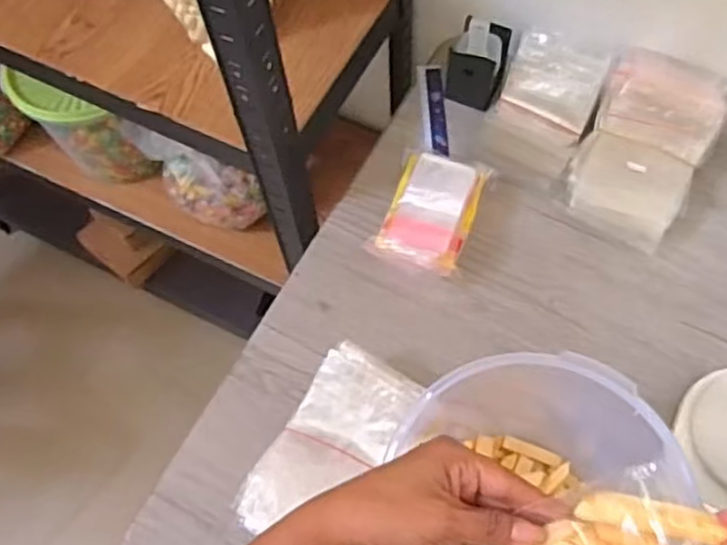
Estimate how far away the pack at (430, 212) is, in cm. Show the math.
Edges: (455, 160), (410, 263)
Physical span ≈ 11.7 cm
Apparent span = √((455 − 410)² + (263 − 160)²) = 112 px
Focal length ≈ 720 px
Depth = focal length × physical span ÷ apparent span = 720 × 11.7 ÷ 112 = 75.2 cm
